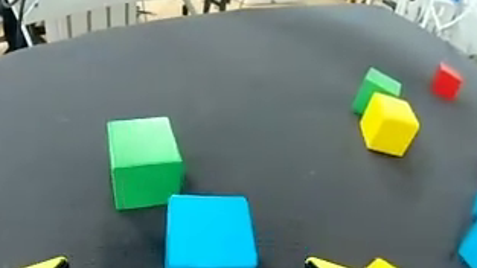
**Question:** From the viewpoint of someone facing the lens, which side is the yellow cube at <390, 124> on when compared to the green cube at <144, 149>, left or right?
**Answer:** left

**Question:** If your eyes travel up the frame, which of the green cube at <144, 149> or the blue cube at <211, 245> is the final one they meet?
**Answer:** the green cube

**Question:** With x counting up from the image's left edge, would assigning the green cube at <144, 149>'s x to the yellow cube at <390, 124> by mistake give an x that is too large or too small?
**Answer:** too small

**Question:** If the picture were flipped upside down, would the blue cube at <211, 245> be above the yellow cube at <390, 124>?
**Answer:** yes

